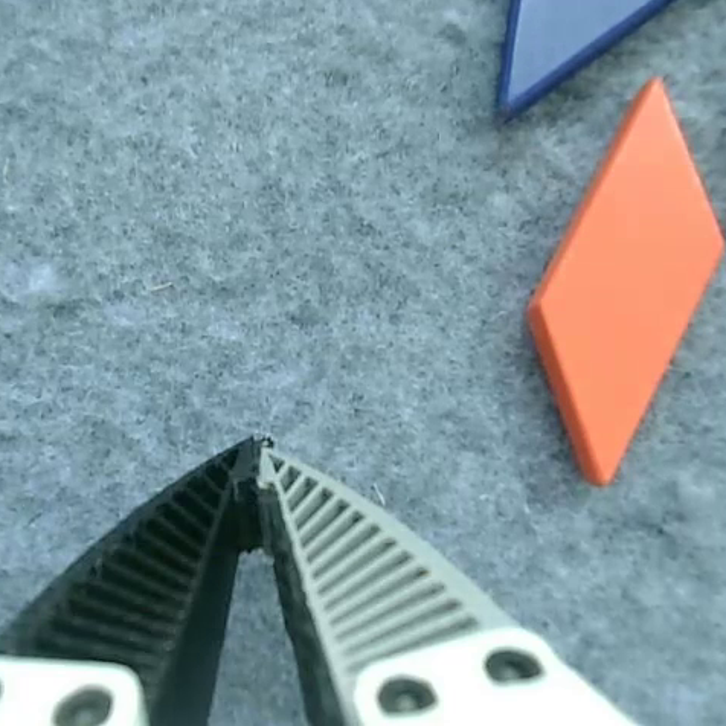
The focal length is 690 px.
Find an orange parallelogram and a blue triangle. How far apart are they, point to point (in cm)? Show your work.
Orange parallelogram: at (618, 295), depth ≈ 12.2 cm
Blue triangle: at (560, 32), depth ≈ 12.7 cm
Offset across the image ≈ 4.9 cm
Depth offset = 12.7 - 12.2 = 0.5 cm
Distance = √(offset across the image² + depth offset²) = √(4.9² + 0.5²) = 4.9 cm
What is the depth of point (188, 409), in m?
0.14
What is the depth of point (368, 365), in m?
0.13
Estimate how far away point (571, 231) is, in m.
0.12
